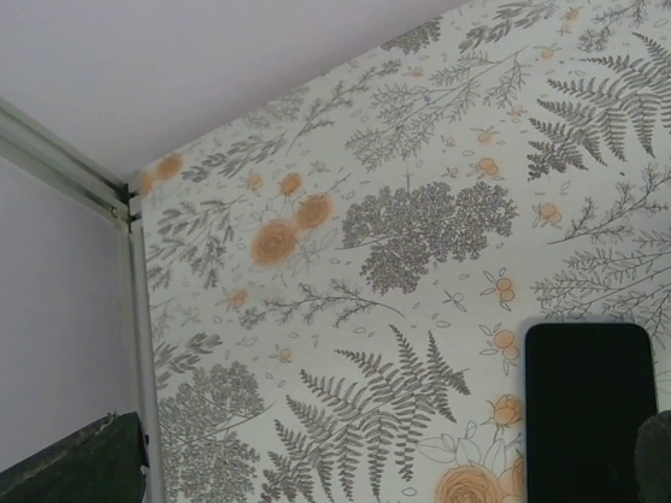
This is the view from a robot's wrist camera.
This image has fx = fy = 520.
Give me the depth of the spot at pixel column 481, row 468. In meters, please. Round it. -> The depth is 0.30 m.
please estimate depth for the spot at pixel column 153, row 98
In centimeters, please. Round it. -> Roughly 48 cm.
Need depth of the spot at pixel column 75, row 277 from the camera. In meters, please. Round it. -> Estimated at 0.47 m.
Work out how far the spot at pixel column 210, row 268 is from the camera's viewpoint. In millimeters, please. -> I'd estimate 443 mm.
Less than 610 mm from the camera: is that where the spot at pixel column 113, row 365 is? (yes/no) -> Yes
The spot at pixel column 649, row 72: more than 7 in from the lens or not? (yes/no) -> Yes
